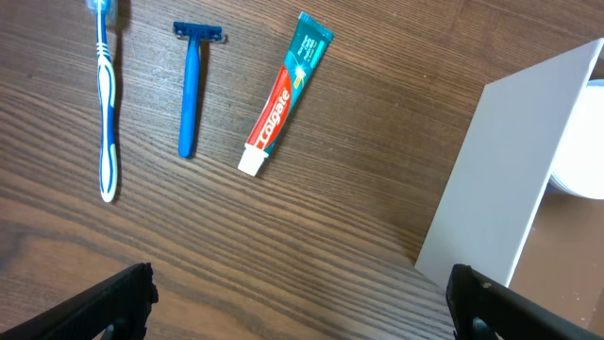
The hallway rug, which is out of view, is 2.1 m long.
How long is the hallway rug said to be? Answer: The hallway rug is said to be 2.1 m long.
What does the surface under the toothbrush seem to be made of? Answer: Wood or wood-look laminate
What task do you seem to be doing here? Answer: I seem to be picking up or sorting toiletries, perhaps to put them in the box on the right.
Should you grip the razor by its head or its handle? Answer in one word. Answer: Handle
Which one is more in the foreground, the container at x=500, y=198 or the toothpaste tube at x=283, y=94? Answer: The container
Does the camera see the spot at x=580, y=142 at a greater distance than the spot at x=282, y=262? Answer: No
